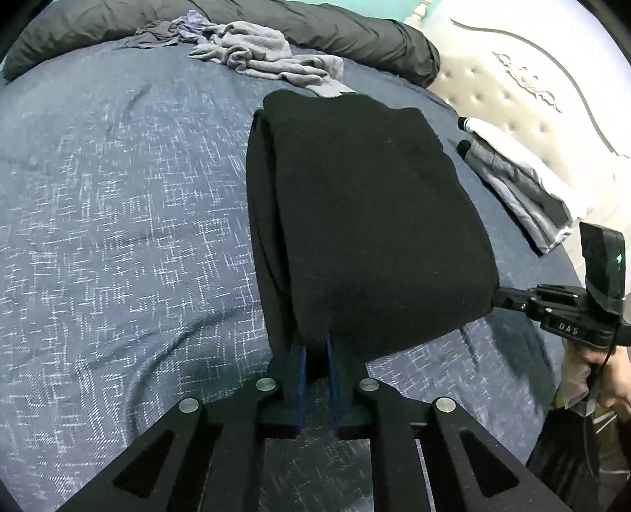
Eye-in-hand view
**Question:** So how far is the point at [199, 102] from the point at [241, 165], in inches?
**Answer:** 5.6 inches

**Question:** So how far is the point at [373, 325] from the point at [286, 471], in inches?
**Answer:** 3.9 inches

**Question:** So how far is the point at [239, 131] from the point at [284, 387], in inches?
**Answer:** 10.0 inches

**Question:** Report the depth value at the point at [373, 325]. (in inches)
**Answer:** 5.3 inches

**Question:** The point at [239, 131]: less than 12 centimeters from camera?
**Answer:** No

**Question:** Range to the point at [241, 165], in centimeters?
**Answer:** 21.1 centimeters

